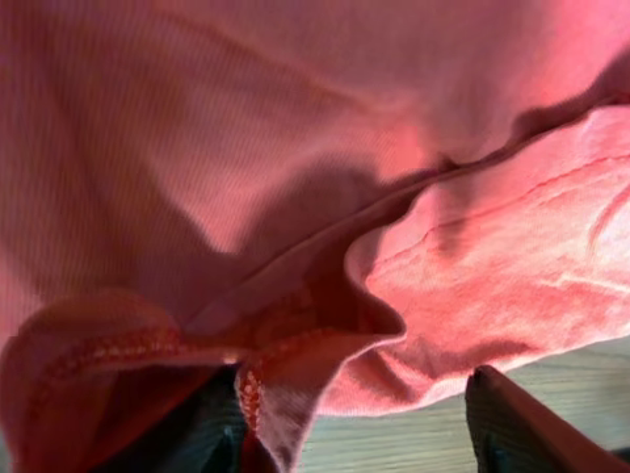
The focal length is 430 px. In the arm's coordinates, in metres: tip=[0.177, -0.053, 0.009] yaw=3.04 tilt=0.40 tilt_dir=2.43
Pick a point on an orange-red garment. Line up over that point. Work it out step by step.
Orange-red garment: at (361, 196)
Where the gripper would land: (325, 315)
Error right in the picture ≈ 0.009 m
Error up in the picture ≈ 0.036 m
Picture right, in the arm's axes = (cos(yaw), sin(yaw)) = (cos(3.04), sin(3.04)) = (-0.995, 0.101)
Picture up, in the arm's axes = (-sin(yaw), cos(yaw)) = (-0.101, -0.995)
Move = error right · picture right + error up · picture up = 0.009 · (-0.995, 0.101) + 0.036 · (-0.101, -0.995) = (-0.013, -0.035) m
Target = tip + move = (0.177, -0.053) + (-0.013, -0.035) = (0.164, -0.088) m
Distance to move = √((-0.013)² + (-0.035)²) = 0.037 m
Lined up to begin with (within 0.02 m)? 0.037 ≥ 0.02, so no
